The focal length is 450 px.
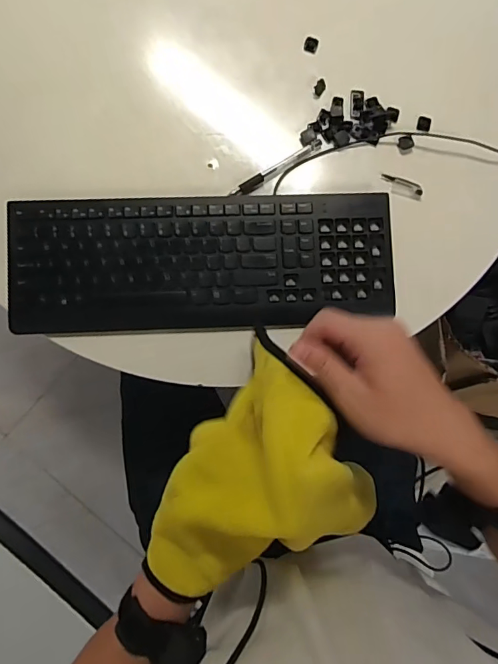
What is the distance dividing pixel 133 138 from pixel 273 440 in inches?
14.83

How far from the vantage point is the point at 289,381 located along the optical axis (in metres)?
0.362

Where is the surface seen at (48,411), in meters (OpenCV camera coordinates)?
(-0.514, 0.204, 1.149)

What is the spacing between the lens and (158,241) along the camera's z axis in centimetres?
49.3

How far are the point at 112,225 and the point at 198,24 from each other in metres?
0.278

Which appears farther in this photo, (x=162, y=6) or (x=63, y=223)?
(x=162, y=6)

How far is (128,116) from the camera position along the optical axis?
1.694 ft

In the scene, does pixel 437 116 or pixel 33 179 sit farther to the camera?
pixel 437 116

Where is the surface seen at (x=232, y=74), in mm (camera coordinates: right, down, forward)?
(-20, -310, 540)

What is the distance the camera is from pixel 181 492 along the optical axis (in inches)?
15.74

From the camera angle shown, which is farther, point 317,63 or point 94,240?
point 317,63

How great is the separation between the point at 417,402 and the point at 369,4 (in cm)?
50.8

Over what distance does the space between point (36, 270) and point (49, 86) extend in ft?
0.719

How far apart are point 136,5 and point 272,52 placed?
17.2 cm

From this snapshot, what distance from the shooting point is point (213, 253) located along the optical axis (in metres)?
0.492

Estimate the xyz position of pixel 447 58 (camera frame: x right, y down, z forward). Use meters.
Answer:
(0.247, -0.342, 0.559)

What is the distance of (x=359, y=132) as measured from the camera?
53.0 cm

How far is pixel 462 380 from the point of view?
766 millimetres

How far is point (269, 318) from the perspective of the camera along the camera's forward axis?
0.504 m

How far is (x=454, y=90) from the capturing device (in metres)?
0.559

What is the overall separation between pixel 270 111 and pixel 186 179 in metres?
0.136
